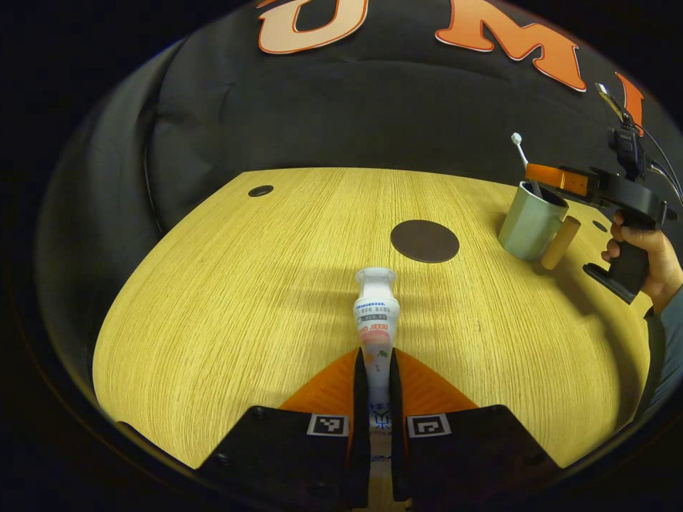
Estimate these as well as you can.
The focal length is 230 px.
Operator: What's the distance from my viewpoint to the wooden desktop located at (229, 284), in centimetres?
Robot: 29.3 centimetres
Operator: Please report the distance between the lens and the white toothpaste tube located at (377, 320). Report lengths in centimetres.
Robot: 13.4 centimetres
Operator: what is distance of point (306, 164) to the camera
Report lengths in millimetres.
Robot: 640 millimetres
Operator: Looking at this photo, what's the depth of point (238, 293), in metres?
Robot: 0.279 metres
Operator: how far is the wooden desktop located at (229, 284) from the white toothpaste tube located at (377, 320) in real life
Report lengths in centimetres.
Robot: 24.1 centimetres
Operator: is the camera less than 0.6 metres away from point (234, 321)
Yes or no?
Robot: Yes
